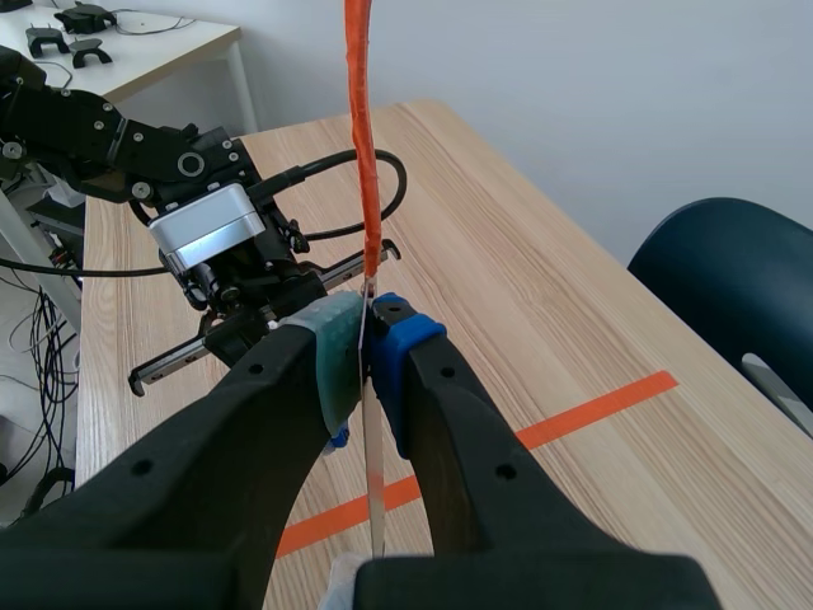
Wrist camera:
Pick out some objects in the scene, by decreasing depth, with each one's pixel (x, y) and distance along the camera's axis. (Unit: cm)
1. black plastic part: [37, 37], 105.2 cm
2. white table: [139, 62], 105.0 cm
3. black plastic part: [80, 50], 102.6 cm
4. black plastic part: [737, 272], 54.5 cm
5. orange tape strip: [327, 524], 39.2 cm

